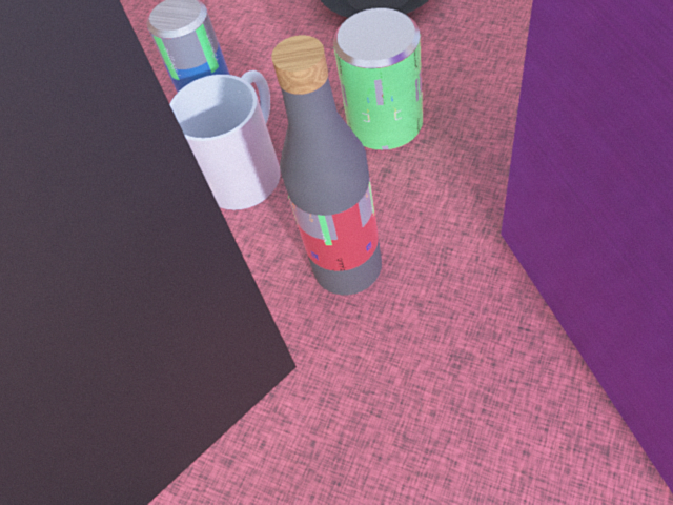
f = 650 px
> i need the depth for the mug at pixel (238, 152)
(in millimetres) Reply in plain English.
Along the camera's viewing axis, the mug at pixel (238, 152) is 552 mm out.
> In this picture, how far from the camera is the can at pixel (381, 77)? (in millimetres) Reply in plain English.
The camera sees the can at pixel (381, 77) at a depth of 544 mm.
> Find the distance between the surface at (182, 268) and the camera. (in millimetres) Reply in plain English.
From the lens, the surface at (182, 268) is about 293 mm away.
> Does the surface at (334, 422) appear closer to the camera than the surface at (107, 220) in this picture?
no
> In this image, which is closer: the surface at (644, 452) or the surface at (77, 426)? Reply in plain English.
Of the surface at (644, 452) and the surface at (77, 426), nearest the camera position is the surface at (77, 426).
